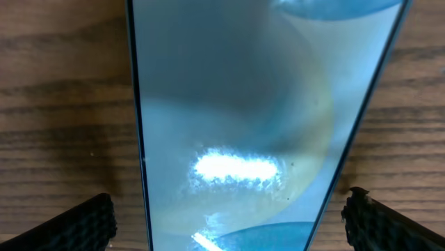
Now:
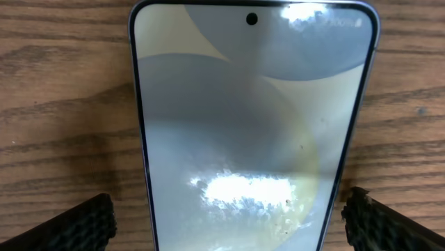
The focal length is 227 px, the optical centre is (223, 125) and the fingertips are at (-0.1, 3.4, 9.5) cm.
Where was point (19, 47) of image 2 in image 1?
out of view
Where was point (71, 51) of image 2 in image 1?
out of view
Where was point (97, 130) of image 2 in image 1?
[82, 75]
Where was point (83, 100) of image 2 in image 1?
[62, 36]
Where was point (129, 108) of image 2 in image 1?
[120, 50]
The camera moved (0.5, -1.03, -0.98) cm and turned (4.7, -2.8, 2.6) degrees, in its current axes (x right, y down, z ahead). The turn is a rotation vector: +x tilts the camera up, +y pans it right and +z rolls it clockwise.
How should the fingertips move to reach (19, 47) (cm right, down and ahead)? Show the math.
Match in image 1: out of view, so can't triangulate
Depth by eye ~ 7.9 cm
Right of the camera = (x - centre x) * depth / focal length = (19 - 223) * 7.9 / 227 = -7.1 cm
Down from the camera = (y - centre y) * depth / focal length = (47 - 125) * 7.9 / 227 = -2.7 cm
Offset = (right, down, depth) - fingertips = (-7.1, -2.7, 7.9) - (-0.1, 3.4, 9.5) = (-7.0, -6.1, -1.6) cm
Between the fingers? no
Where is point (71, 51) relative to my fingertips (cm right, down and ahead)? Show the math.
Match in image 1: out of view, so can't triangulate
Depth by eye ~ 7.9 cm
Right of the camera = (x - centre x) * depth / focal length = (71 - 223) * 7.9 / 227 = -5.3 cm
Down from the camera = (y - centre y) * depth / focal length = (51 - 125) * 7.9 / 227 = -2.6 cm
Offset = (right, down, depth) - fingertips = (-5.3, -2.6, 7.9) - (-0.1, 3.4, 9.5) = (-5.2, -6.0, -1.6) cm
Between the fingers? no
